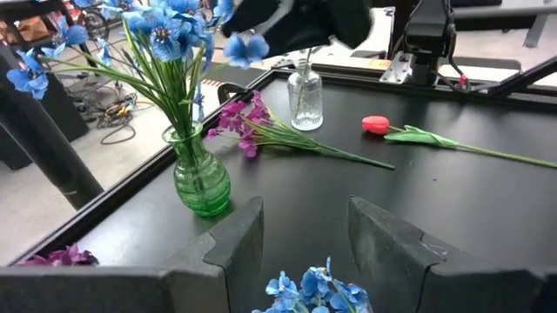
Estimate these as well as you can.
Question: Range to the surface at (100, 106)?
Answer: About 2.766 m.

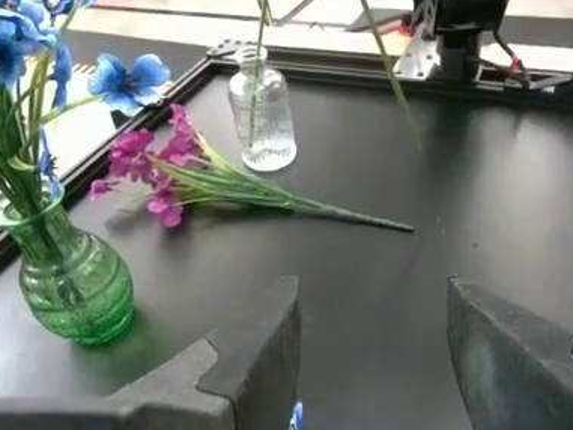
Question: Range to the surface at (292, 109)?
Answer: About 0.650 m.

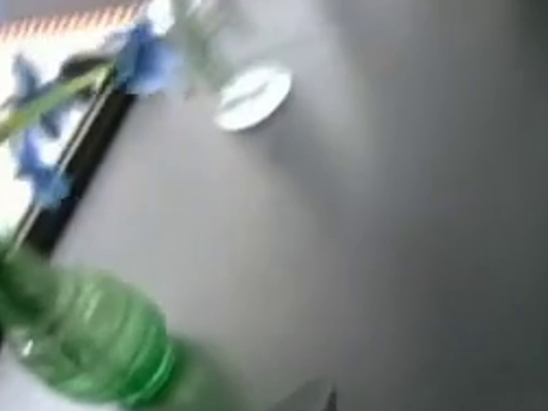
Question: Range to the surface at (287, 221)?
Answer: About 0.484 m.

